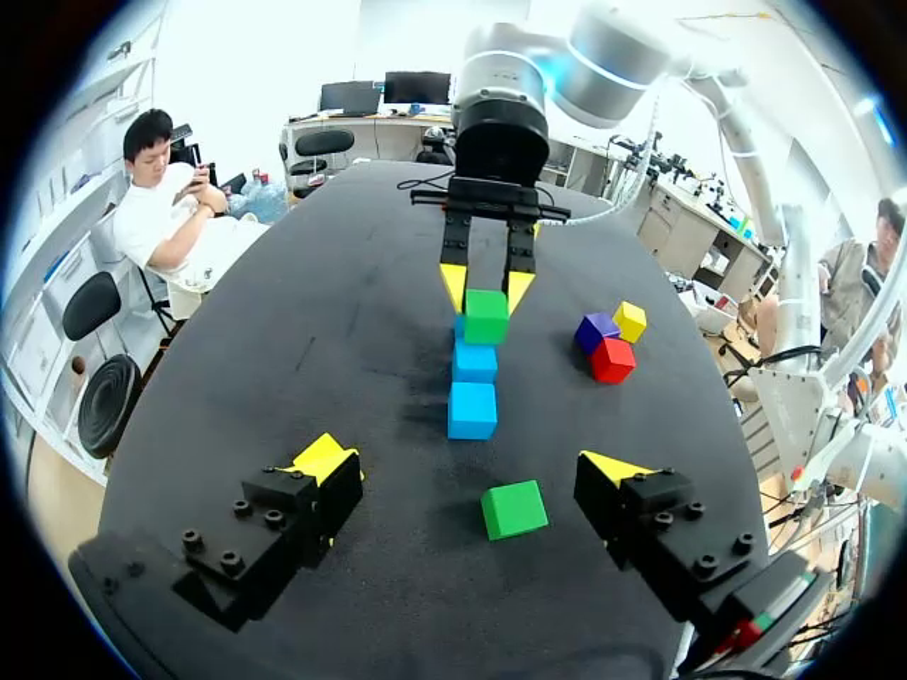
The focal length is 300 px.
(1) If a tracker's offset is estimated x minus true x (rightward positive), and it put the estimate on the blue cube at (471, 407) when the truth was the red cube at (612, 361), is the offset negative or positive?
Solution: negative
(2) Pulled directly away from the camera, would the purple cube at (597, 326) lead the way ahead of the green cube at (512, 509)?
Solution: yes
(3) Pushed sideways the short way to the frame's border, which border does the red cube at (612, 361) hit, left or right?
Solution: right
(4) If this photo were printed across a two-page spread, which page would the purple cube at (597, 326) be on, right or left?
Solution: right
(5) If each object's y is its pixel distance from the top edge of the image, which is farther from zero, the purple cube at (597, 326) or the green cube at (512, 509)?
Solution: the green cube
